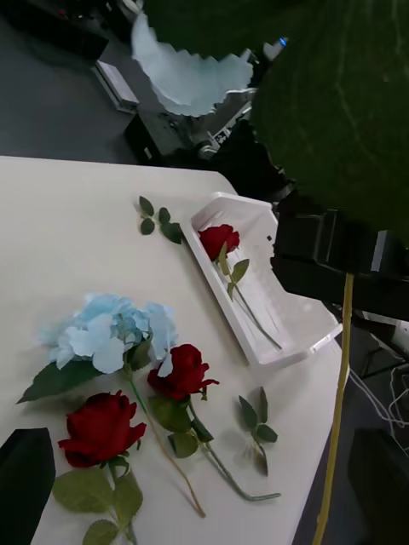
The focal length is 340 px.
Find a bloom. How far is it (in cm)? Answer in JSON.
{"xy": [212, 241], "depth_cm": 69.0}
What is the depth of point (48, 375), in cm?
36.4
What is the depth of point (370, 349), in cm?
329.5
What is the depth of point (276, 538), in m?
0.483
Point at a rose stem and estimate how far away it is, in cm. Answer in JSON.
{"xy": [206, 447], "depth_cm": 48.3}
